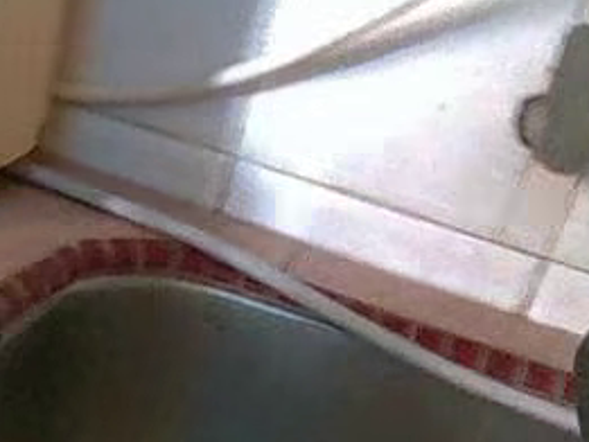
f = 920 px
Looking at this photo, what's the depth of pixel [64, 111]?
550 mm.
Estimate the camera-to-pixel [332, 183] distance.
537 mm.
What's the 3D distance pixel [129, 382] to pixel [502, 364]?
194 mm.
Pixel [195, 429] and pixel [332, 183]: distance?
164 mm.
